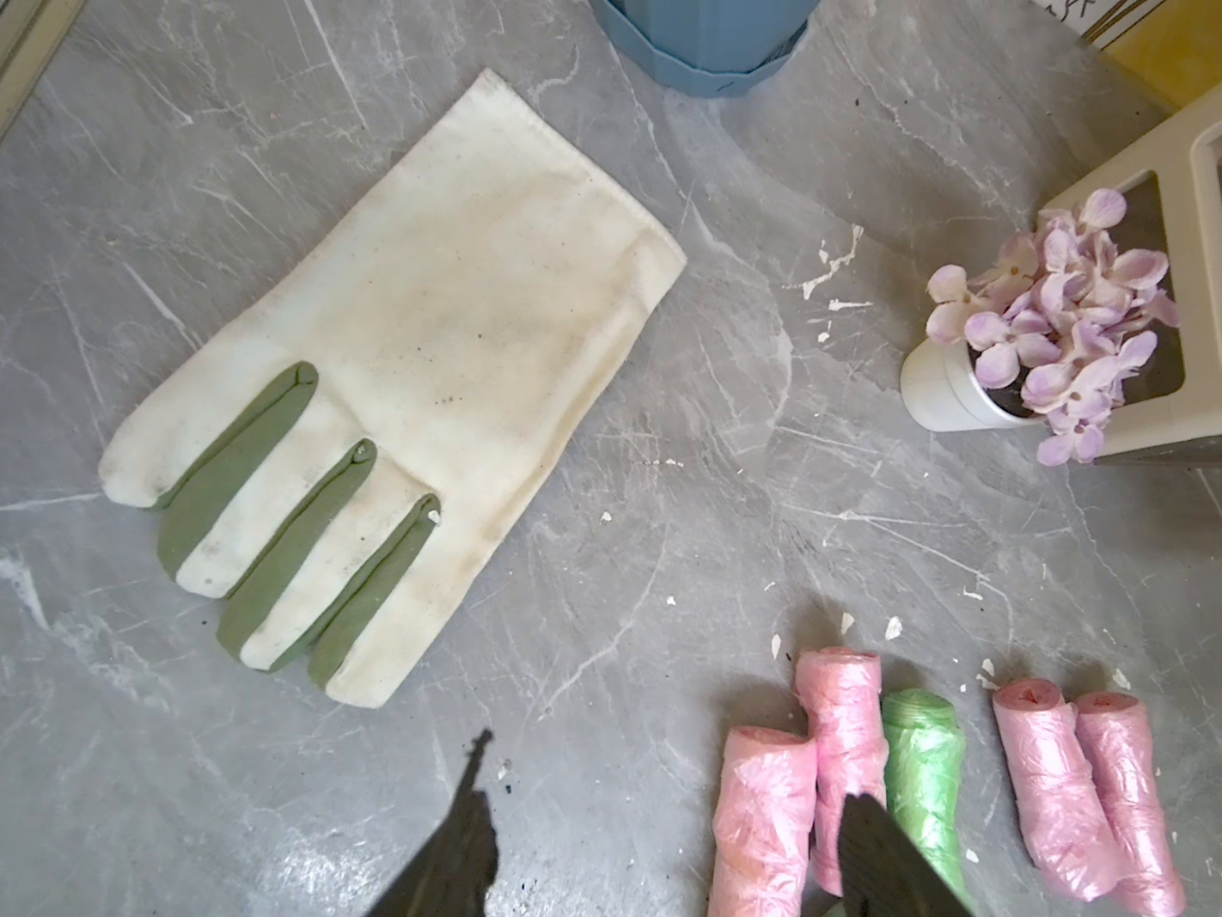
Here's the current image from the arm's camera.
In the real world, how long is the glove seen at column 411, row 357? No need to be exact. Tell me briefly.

around 0.25 m

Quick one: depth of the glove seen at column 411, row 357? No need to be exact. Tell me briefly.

Estimated at 0.25 m.

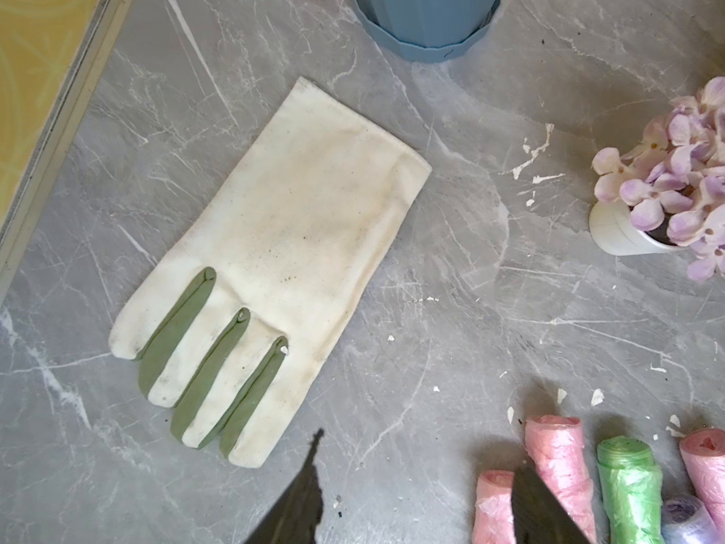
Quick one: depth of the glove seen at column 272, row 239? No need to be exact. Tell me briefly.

Estimated at 0.27 m.

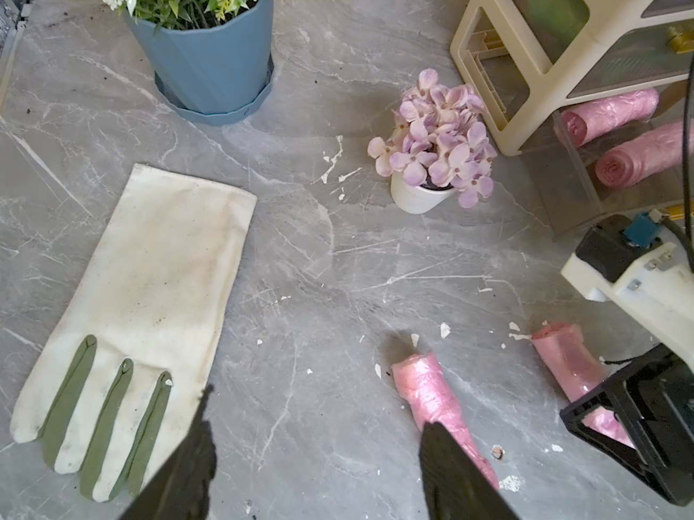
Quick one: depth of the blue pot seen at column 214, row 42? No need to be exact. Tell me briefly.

Estimated at 0.28 m.

